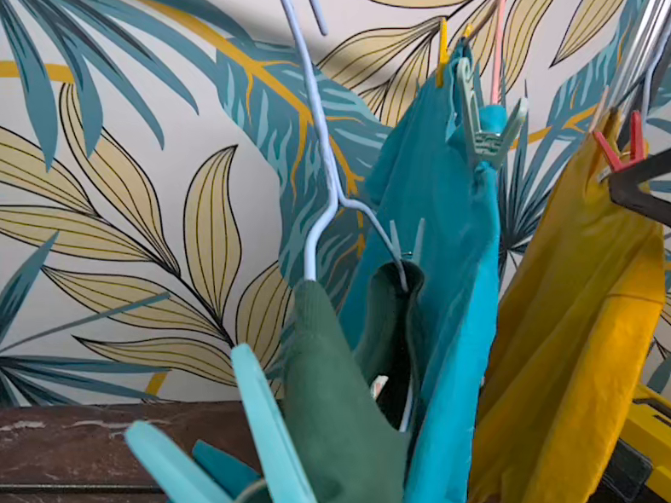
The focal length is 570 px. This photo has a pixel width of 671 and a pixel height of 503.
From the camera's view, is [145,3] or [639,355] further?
[145,3]

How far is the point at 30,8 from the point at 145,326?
36.2 cm

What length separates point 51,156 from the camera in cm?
65.1

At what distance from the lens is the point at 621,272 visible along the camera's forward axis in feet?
1.263

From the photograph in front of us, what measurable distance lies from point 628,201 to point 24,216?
0.612 metres

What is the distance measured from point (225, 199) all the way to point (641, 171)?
0.536 metres

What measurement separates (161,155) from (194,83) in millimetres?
88

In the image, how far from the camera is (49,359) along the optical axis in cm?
70.9

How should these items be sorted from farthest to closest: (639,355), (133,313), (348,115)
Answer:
(348,115) > (133,313) > (639,355)

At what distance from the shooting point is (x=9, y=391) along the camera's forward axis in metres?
0.696

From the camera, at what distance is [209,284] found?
30.94 inches

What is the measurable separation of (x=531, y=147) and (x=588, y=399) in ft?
2.214

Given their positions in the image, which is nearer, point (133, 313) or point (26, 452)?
point (26, 452)

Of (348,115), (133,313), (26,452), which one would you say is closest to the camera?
(26,452)

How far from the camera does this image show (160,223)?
731mm

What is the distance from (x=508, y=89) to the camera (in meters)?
0.922

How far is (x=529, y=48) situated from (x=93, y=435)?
0.802 metres

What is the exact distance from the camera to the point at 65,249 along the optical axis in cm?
68.5

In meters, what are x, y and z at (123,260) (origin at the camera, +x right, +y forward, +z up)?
(-0.269, 0.720, -0.015)

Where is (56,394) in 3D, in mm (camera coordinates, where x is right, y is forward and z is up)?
(-367, 725, -178)

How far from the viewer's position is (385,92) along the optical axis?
0.827 metres

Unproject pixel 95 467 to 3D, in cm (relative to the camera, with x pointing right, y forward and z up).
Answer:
(-27.3, 61.9, -23.2)
